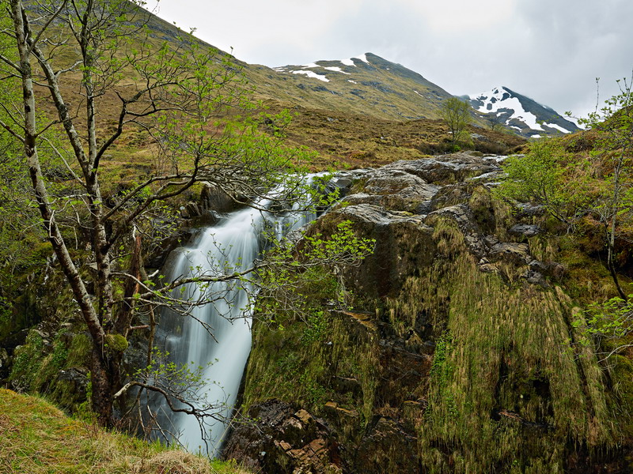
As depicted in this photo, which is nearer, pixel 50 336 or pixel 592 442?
pixel 592 442

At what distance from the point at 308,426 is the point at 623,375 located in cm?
693

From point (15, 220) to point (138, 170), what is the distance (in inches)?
411

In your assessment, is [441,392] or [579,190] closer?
[441,392]

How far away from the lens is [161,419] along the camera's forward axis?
1160 centimetres

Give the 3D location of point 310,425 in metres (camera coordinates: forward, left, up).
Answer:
(8.41, 0.17, -4.94)

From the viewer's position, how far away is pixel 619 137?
642cm

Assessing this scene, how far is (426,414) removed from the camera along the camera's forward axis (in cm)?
783

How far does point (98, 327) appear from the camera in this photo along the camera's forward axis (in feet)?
20.5

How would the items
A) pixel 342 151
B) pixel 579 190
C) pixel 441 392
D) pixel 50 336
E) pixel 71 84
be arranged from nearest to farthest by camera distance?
pixel 441 392
pixel 579 190
pixel 50 336
pixel 342 151
pixel 71 84

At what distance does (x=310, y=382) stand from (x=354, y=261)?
3747 millimetres

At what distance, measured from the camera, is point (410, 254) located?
32.3 feet

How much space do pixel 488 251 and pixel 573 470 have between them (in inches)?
202

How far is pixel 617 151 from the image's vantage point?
9932 mm

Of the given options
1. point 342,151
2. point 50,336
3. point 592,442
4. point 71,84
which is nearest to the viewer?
point 592,442

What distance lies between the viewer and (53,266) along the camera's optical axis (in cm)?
1441

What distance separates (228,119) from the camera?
17.2ft

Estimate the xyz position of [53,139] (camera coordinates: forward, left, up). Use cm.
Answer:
(1091, 928, 344)

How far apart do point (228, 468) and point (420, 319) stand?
5878mm

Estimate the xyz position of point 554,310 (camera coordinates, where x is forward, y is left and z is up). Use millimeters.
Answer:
(7826, -5579, -1722)

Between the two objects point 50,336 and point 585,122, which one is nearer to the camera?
point 585,122

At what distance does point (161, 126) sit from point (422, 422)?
28.7 ft

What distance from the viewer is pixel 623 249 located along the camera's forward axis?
8.45m
